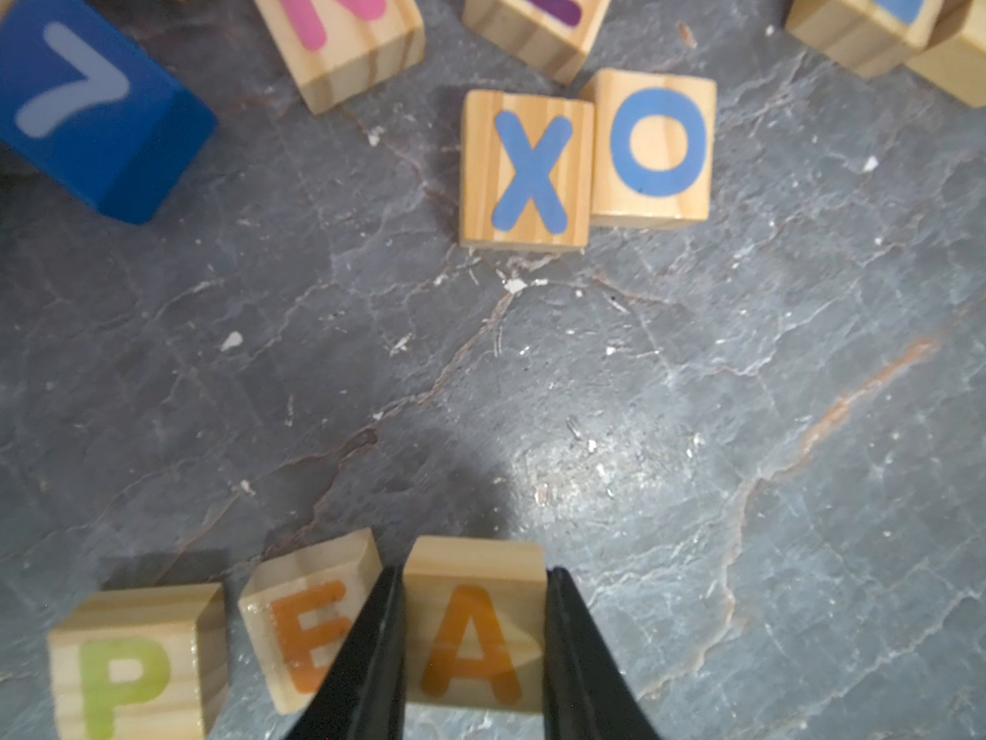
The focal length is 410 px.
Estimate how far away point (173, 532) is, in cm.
10.4
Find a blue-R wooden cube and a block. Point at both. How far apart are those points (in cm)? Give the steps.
Blue-R wooden cube: pixel (61, 86), depth ≈ 7.8 cm
Block: pixel (140, 645), depth ≈ 9.1 cm
Difference in the image plane ≈ 10.7 cm
Depth difference = 9.1 − 7.8 = 1.3 cm
Distance = √(difference in the image plane² + depth difference²) = √(10.7² + 1.3²) = 10.8 cm
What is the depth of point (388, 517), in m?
0.111
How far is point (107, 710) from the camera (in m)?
0.091
